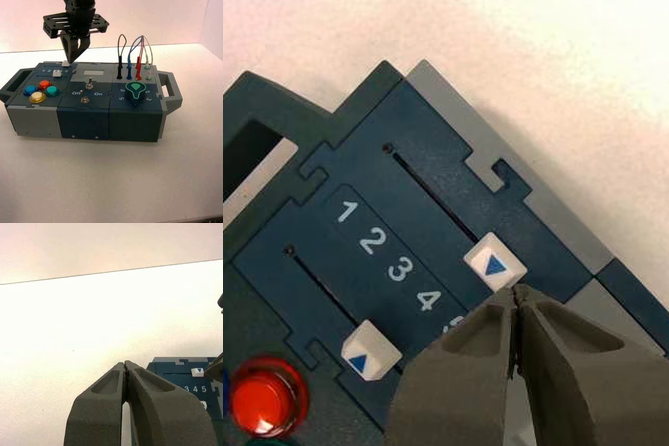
Q: Between the point at [548, 41] and the round coloured push buttons near [263, 400], which is at greater depth?
A: The point at [548, 41].
Q: Between the top slider near [496, 262] and the point at [421, 444], which is at greater depth?
A: The top slider near [496, 262].
Q: Between the point at [602, 374] and the point at [523, 430], which is at greater depth?
A: The point at [523, 430].
Q: Check if the point at [580, 29] is closer to camera than the twin white knob near [366, 352].
A: No.
Q: Checking: how far is the point at [349, 333] from my camera right now?
A: 17.4cm.
Q: Guess how far the point at [542, 265] is from the lens.
A: 15.7cm.
